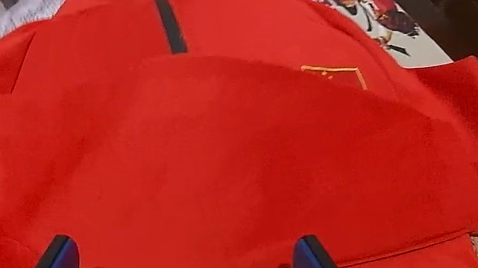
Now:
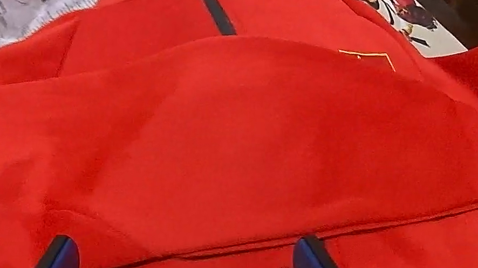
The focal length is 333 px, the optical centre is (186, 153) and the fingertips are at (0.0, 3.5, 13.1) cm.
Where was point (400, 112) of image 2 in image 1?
[370, 132]
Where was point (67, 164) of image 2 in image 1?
[20, 185]
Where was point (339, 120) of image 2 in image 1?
[304, 142]
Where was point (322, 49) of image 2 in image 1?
[285, 65]
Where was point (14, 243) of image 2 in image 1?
out of view
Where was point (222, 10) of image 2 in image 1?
[177, 21]
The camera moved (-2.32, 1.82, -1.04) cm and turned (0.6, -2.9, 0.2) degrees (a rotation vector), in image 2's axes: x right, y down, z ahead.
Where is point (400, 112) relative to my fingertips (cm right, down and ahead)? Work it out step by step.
Same point in image 1: (370, 132)
Lens distortion: too large to triangulate
Depth by eye ≈ 20.9 cm
Right of the camera ≈ 16.0 cm
Down from the camera ≈ -3.1 cm
From the fingertips = (right, down, depth) - fingertips = (16.0, -3.1, 20.9) - (0.0, 3.5, 13.1) = (16.0, -6.6, 7.8) cm
Is that point where the fingertips would close? no
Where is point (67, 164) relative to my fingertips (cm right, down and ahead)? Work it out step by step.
Same point in image 1: (20, 185)
Lens distortion: too large to triangulate
Depth by eye ≈ 23.3 cm
Right of the camera ≈ -8.7 cm
Down from the camera ≈ 0.8 cm
From the fingertips = (right, down, depth) - fingertips = (-8.7, 0.8, 23.3) - (0.0, 3.5, 13.1) = (-8.7, -2.7, 10.2) cm
Is that point where the fingertips would close? no
